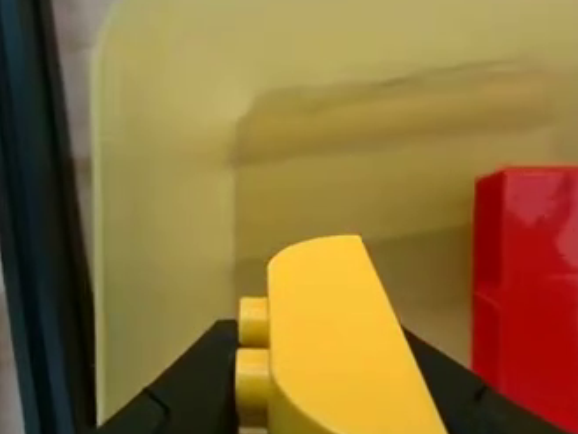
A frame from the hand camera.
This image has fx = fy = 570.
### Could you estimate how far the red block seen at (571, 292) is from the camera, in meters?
The red block seen at (571, 292) appears at a camera distance of 0.13 m.

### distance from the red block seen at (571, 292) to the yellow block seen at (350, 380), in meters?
Between the red block seen at (571, 292) and the yellow block seen at (350, 380), the distance is 0.08 m.

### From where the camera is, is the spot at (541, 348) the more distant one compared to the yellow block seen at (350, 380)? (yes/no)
yes

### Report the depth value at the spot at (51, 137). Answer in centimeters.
From where the picture was taken, the spot at (51, 137) is about 19 cm away.

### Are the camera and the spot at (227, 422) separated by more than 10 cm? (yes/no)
no

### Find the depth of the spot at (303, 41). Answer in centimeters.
The camera is separated from the spot at (303, 41) by 18 cm.

